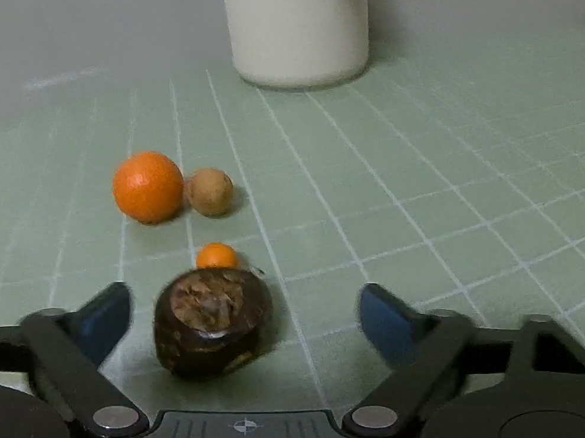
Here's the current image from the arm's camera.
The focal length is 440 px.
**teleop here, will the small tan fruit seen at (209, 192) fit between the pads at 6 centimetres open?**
Yes.

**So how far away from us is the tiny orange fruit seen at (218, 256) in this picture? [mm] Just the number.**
193

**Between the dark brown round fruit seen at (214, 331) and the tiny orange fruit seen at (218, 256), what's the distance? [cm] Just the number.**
5.1

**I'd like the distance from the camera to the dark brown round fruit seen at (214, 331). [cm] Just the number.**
14.6

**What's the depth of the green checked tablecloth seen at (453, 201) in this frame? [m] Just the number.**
0.228

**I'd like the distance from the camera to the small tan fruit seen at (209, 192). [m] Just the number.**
0.231

